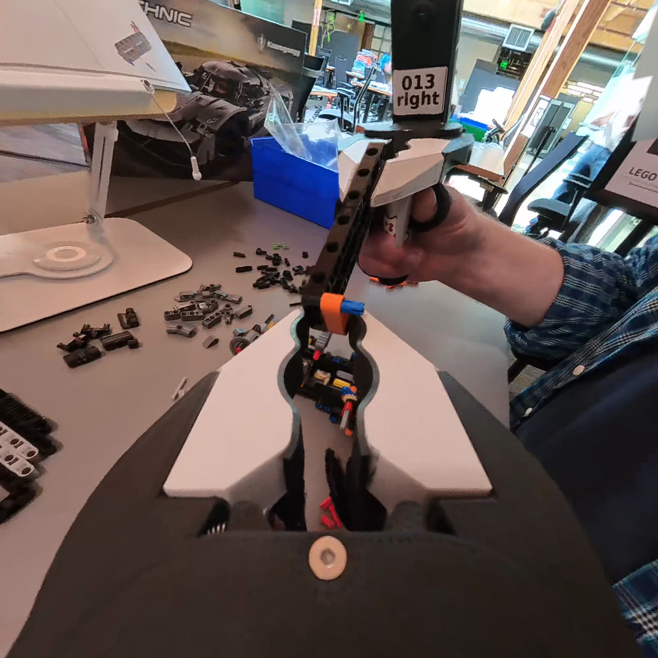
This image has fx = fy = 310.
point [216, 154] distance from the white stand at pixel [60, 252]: 39.7 centimeters
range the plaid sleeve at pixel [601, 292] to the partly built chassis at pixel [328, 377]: 29.4 centimeters
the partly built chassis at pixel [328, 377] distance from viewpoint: 29.9 centimeters
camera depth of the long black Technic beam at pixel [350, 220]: 13.7 centimeters
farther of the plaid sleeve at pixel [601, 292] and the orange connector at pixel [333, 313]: the plaid sleeve
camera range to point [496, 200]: 193.9 centimeters
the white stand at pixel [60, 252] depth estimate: 35.7 centimeters
